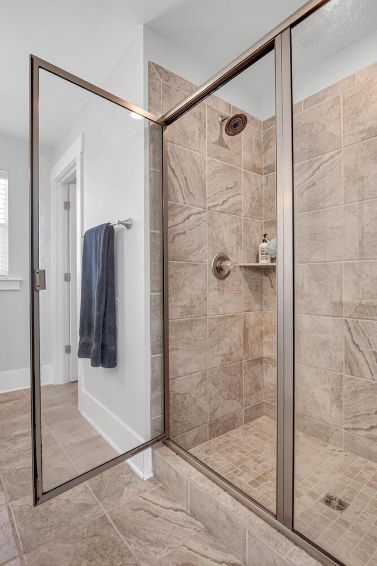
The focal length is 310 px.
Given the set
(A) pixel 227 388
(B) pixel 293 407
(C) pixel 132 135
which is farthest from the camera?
(A) pixel 227 388

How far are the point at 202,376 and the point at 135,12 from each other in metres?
1.90

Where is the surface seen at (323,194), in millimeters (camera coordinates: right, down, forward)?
(471, -309, 1071)

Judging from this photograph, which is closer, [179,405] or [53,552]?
[53,552]

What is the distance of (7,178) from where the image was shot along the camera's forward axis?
7.91 ft

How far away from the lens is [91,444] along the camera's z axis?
1389 mm

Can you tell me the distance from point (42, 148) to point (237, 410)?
1682mm

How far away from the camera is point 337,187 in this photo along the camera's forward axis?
44.1 inches

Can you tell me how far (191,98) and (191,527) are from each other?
1.91m

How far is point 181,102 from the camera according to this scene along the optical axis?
153cm

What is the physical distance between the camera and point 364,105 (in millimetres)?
1213

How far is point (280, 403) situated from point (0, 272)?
253cm

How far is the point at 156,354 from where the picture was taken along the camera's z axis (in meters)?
1.63

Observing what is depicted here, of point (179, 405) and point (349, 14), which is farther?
point (179, 405)

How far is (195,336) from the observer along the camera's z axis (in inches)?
68.4

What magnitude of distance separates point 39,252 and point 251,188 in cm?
122

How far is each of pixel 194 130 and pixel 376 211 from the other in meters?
1.03

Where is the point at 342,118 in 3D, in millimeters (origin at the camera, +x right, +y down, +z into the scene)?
(593, -631, 1184)

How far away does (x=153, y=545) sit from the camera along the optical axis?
120cm

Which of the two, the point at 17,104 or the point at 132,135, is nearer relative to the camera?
the point at 132,135

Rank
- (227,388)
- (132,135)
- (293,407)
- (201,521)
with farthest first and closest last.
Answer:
1. (227,388)
2. (132,135)
3. (201,521)
4. (293,407)

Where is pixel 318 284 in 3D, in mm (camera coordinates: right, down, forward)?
(449, 5, 1062)

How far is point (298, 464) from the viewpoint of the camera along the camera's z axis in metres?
1.05
